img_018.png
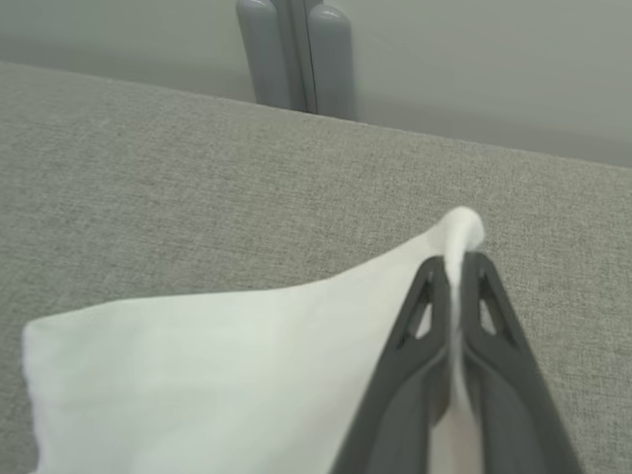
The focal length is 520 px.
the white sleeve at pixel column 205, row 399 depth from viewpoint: 6 inches
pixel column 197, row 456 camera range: 6 inches
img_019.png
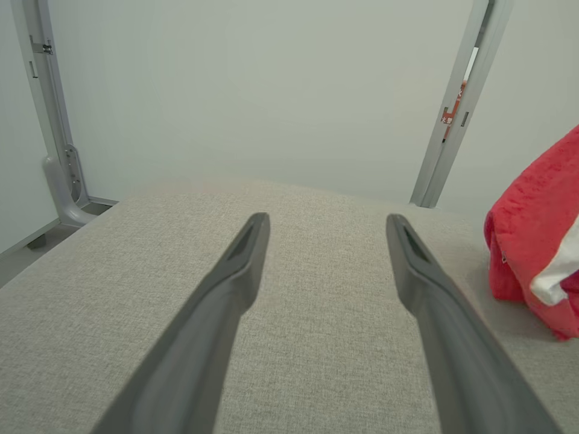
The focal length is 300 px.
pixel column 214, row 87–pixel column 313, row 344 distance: 27 inches
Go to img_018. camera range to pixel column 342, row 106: 22 inches
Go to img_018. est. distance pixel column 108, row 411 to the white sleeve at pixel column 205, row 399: 1 inch
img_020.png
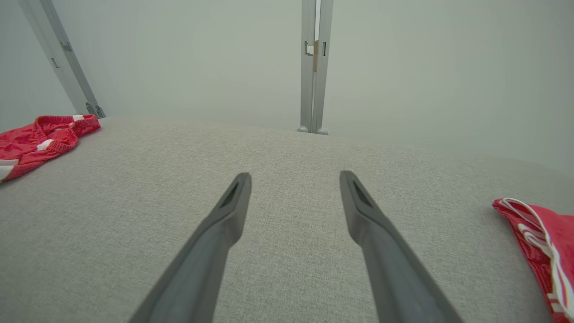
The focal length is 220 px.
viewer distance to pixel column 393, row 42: 22 inches
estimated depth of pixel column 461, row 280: 8 inches
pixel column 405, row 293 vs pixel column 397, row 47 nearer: Pixel column 405, row 293
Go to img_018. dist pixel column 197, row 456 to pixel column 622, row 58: 18 inches
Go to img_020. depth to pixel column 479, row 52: 20 inches
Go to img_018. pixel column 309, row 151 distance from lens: 9 inches
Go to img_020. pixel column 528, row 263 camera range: 8 inches
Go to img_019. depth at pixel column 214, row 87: 29 inches
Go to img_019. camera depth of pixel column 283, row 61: 26 inches
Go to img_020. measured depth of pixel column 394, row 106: 25 inches
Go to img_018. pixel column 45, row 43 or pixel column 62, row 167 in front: Pixel column 62, row 167
